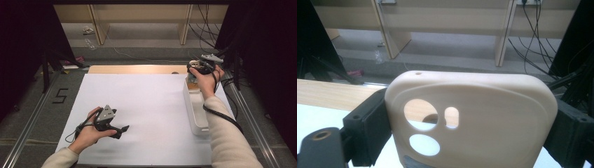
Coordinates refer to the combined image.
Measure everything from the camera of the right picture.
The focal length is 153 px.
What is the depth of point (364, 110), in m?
0.068
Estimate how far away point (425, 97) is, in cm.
7.3
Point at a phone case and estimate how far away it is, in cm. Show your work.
Pixel: (472, 115)
Edge pixels: (389, 119), (554, 119)
Apparent size = 554 − 389 = 165 px
Physical size ≈ 8.1 cm
Depth = focal length × physical size / apparent size = 153 × 8.1 / 165 = 7.5 cm
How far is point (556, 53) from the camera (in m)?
1.068
